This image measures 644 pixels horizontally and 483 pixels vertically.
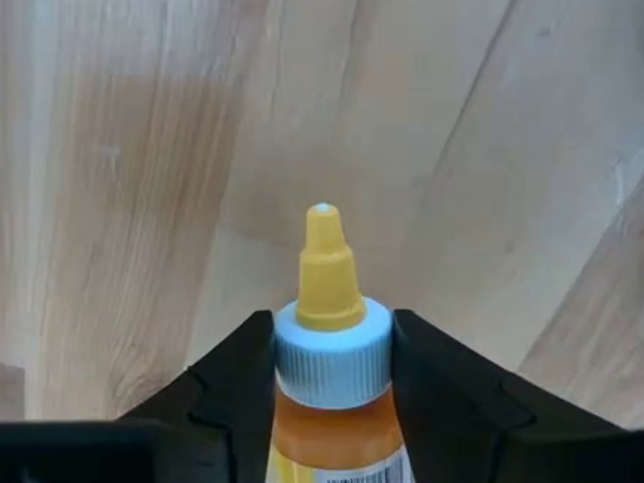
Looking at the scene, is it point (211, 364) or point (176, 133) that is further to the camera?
point (176, 133)

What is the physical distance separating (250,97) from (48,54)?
0.134 ft

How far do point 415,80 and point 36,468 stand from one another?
3.53 inches

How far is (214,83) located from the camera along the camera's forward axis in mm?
96

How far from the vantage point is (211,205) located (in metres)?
0.11

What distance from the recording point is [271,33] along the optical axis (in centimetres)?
9.3

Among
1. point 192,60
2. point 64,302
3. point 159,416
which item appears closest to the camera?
point 159,416

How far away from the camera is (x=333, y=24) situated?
9.2 centimetres

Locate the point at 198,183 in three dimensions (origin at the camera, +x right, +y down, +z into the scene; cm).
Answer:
(-2.7, -1.3, 10.6)

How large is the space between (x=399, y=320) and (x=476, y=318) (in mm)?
34

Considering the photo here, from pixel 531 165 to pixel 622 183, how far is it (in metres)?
0.02

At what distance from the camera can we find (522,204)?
110 mm

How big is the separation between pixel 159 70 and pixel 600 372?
0.439ft

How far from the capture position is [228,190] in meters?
0.11

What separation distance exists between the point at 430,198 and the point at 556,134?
2.8 cm

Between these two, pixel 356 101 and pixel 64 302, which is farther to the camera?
pixel 64 302

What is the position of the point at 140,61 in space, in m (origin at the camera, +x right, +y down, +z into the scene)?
(-0.036, -0.036, 0.094)

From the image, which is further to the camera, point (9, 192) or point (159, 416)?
point (9, 192)

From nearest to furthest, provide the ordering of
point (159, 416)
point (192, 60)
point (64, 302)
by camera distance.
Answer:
1. point (159, 416)
2. point (192, 60)
3. point (64, 302)

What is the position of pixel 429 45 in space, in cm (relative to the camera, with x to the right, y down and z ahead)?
(2.0, -3.8, 9.5)

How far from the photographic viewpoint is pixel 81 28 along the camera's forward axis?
0.299ft

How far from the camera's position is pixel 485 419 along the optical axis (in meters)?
0.06

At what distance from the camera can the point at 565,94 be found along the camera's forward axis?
0.326ft
